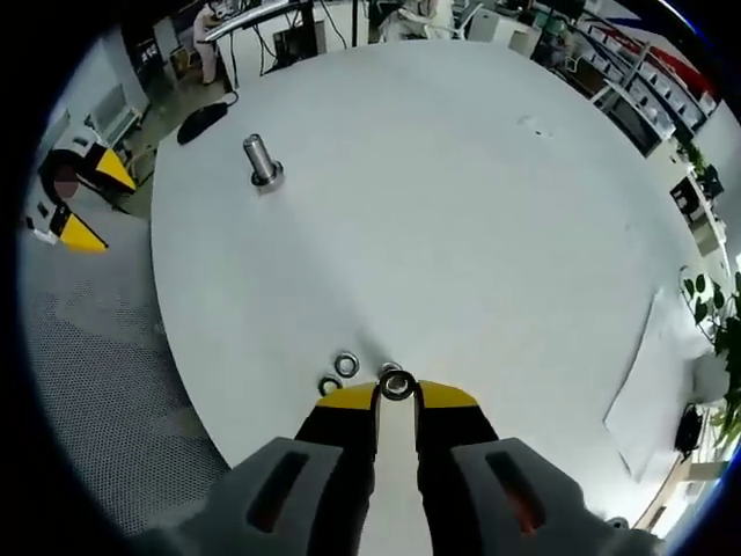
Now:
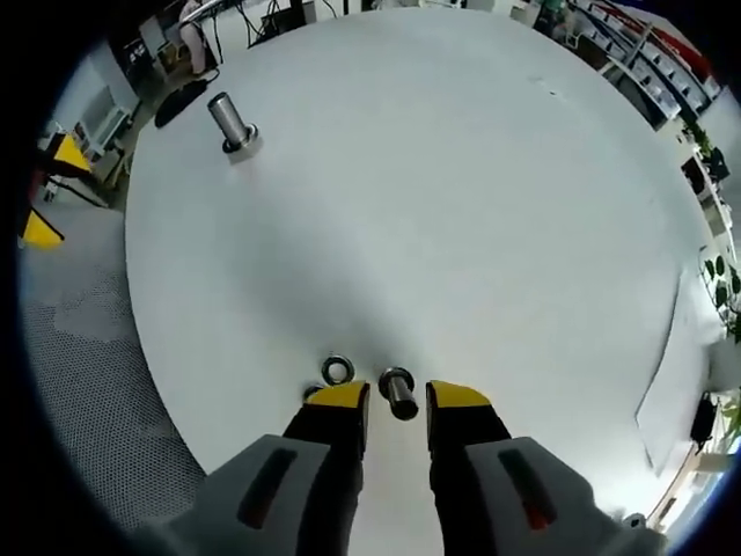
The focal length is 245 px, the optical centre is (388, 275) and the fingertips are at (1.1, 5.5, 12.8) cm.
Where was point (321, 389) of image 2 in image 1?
[333, 382]
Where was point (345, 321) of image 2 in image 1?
[353, 326]
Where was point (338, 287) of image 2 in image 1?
[348, 301]
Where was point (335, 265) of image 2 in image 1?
[345, 283]
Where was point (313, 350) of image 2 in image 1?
[327, 347]
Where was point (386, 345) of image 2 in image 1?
[385, 346]
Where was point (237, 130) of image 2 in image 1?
[266, 166]
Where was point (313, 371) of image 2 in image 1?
[326, 363]
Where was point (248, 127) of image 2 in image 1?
[274, 164]
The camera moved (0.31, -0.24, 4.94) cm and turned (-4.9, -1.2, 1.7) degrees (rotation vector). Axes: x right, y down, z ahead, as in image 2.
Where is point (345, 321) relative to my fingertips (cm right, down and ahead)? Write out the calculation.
Match in image 1: (353, 326)
Lens distortion: too large to triangulate
Depth by eye: about 14.1 cm
Right of the camera = (x - centre x) * depth / focal length = (345 - 388) * 14.1 / 245 = -2.5 cm
Down from the camera = (y - centre y) * depth / focal length = (321 - 275) * 14.1 / 245 = 2.6 cm
From the fingertips = (right, down, depth) - fingertips = (-2.5, 2.6, 14.1) - (1.1, 5.5, 12.8) = (-3.6, -2.9, 1.3) cm
Is that point where the fingertips would close? no
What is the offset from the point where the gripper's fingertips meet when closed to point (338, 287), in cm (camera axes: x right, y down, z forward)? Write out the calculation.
Match in image 1: (348, 301)
Lens distortion: small
Corrected for the turn = (348, 301) rotated by (4.9, 1.2, -1.7) degrees = (354, 281)
Parallax in x = 354 - 338 = 16 px
Pixels from centre = 354 - 388 = -34 px
Depth = (focal length * move right - pixels from centre * move ahead) / parallax = (245 * 0.31 - (-34) * 4.94) / 16 = (75.95 - (-167.96)) / 16 = 243.91 / 16 = 15.2 cm
Right of the camera = (x - centre x) * depth / focal length = (338 - 388) * 15.2 / 245 = -3.1 cm
Down from the camera = (y - centre y) * depth / focal length = (287 - 275) * 15.2 / 245 = 0.7 cm
From the fingertips = (right, down, depth) - fingertips = (-3.1, 0.7, 15.2) - (1.1, 5.5, 12.8) = (-4.2, -4.8, 2.4) cm
Is that point where the fingertips would close? no
